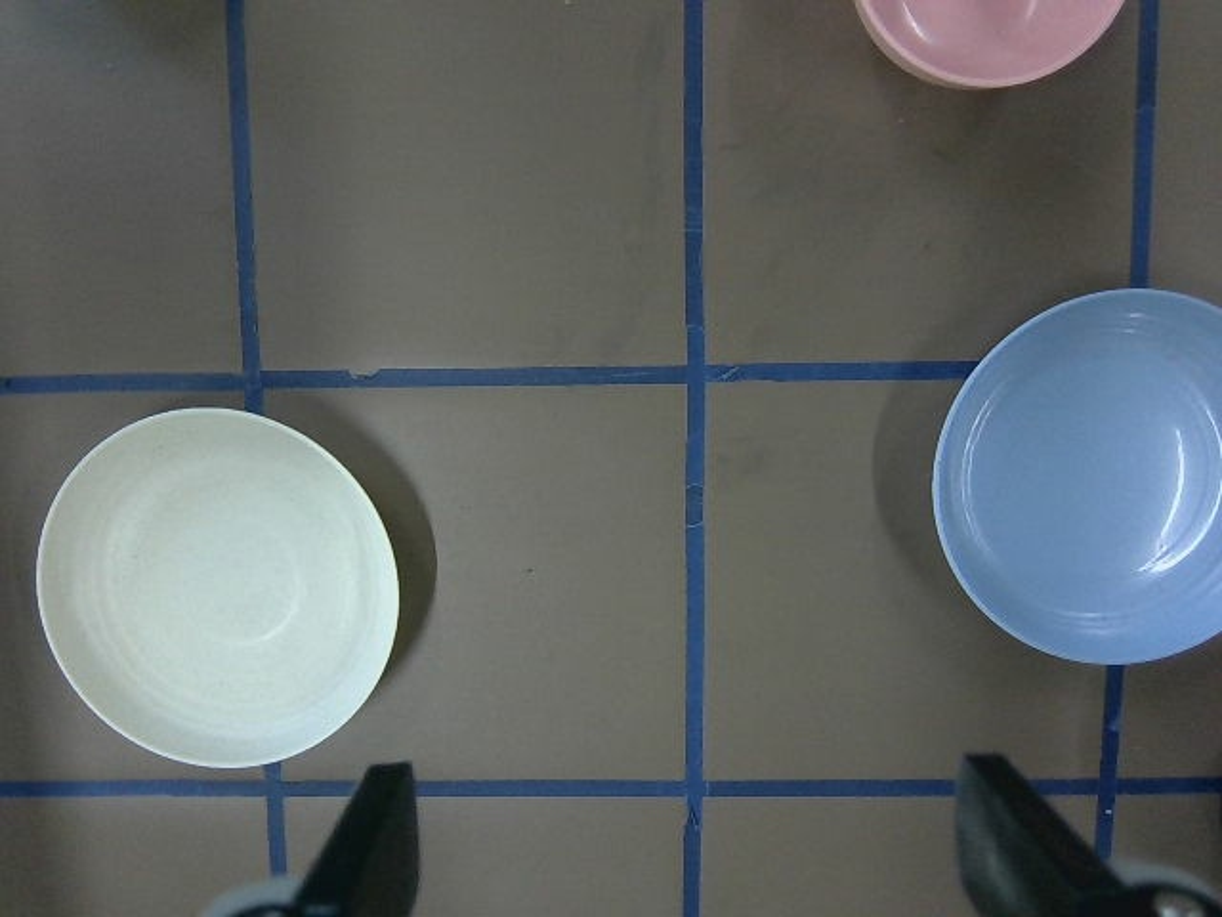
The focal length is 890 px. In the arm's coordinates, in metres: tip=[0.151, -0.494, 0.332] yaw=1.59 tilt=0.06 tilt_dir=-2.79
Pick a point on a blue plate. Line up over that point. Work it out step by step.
Blue plate: at (1079, 447)
Where the gripper would land: (651, 529)
Error right in the picture ≈ 0.234 m
Error up in the picture ≈ 0.041 m
Picture right, in the arm's axes = (cos(yaw), sin(yaw)) = (cos(1.59), sin(1.59)) = (-0.019, 1.000)
Picture up, in the arm's axes = (-sin(yaw), cos(yaw)) = (-1.000, -0.019)
Move = error right · picture right + error up · picture up = 0.234 · (-0.019, 1.000) + 0.041 · (-1.000, -0.019) = (-0.045, 0.233) m
New position = tip + move = (0.151, -0.494) + (-0.045, 0.233) = (0.106, -0.261) m
Distance to move = √((-0.045)² + 0.233²) = 0.237 m
Already lined up (within 0.02 m)? 0.237 ≥ 0.02, so no
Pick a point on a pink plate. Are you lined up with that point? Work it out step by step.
Pink plate: at (951, 42)
Where the gripper would land: (651, 529)
Error right in the picture ≈ 0.160 m
Error up in the picture ≈ 0.251 m
Picture right, in the arm's axes = (cos(yaw), sin(yaw)) = (cos(1.59), sin(1.59)) = (-0.019, 1.000)
Picture up, in the arm's axes = (-sin(yaw), cos(yaw)) = (-1.000, -0.019)
Move = error right · picture right + error up · picture up = 0.160 · (-0.019, 1.000) + 0.251 · (-1.000, -0.019) = (-0.254, 0.155) m
New position = tip + move = (0.151, -0.494) + (-0.254, 0.155) = (-0.103, -0.339) m
Distance to move = √((-0.254)² + 0.155²) = 0.298 m
Lined up (within 0.02 m)? 0.298 ≥ 0.02, so no
